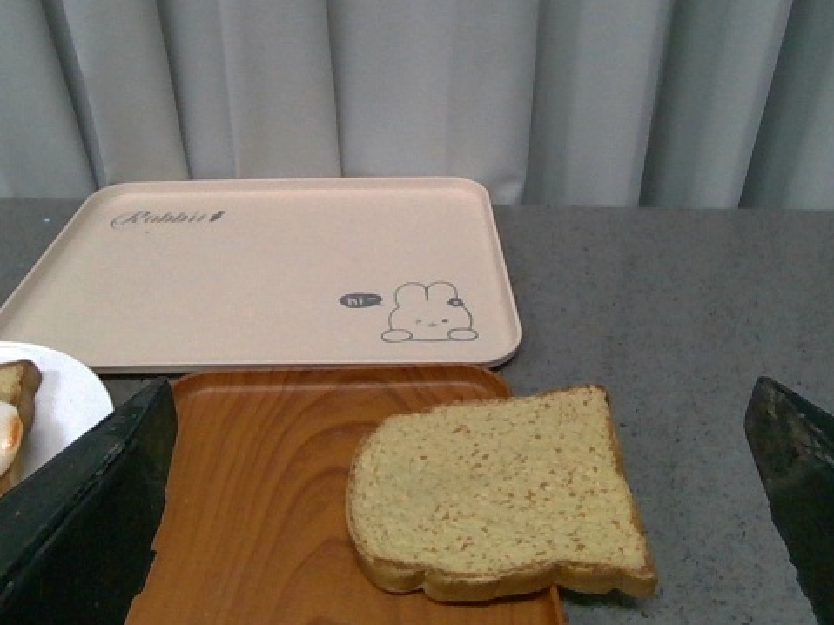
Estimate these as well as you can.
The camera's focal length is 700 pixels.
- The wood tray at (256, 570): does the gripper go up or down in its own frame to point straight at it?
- down
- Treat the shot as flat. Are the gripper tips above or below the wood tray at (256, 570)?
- above
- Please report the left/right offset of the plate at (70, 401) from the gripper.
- 7.7 inches left
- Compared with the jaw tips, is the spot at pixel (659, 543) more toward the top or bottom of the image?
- bottom
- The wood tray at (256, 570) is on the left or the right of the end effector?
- left
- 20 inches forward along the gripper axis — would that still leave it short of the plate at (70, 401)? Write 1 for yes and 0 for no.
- 0
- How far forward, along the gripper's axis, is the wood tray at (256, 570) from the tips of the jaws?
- 5.3 inches
